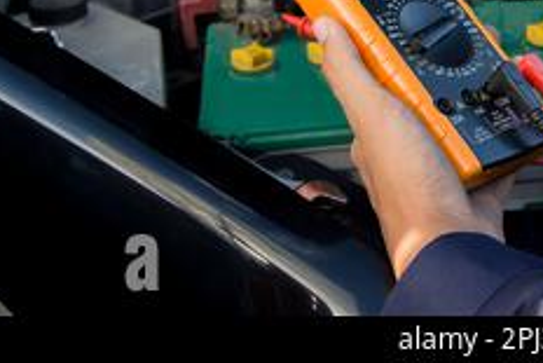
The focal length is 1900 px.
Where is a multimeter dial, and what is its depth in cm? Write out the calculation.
Location: (434, 31)
Endpoints: (389, 5), (473, 57)
Span in pixels = sqrt((473 - 389)^2 + (57 - 5)^2) = 99 px
Actual span ≈ 5.1 cm
Depth = focal length * actual span / span in pixels = 1900 * 5.1 / 99 = 97.9 cm
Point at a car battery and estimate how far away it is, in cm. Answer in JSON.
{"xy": [541, 26], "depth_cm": 109.6}
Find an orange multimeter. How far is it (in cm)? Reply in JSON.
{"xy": [406, 29], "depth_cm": 97.6}
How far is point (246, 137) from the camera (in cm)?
99.8
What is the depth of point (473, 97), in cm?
96.6
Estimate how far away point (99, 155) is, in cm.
92.7
